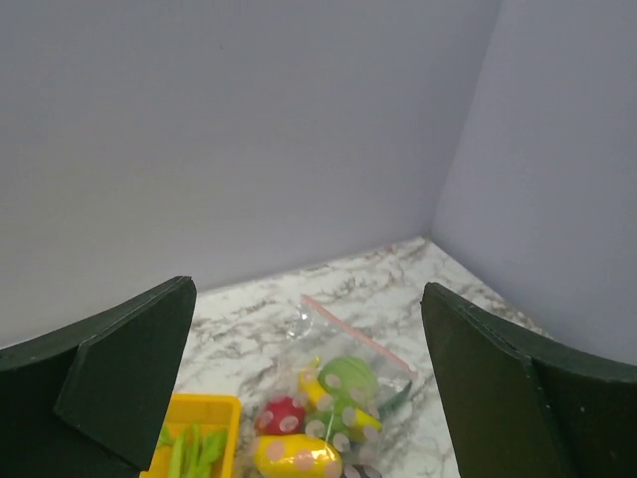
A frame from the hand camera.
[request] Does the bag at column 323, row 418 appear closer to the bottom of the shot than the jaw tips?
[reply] Yes.
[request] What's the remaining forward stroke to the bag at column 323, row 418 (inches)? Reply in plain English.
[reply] The bag at column 323, row 418 is 3.0 inches ahead.
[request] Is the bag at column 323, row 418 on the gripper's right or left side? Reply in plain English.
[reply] Right, judging by the image.
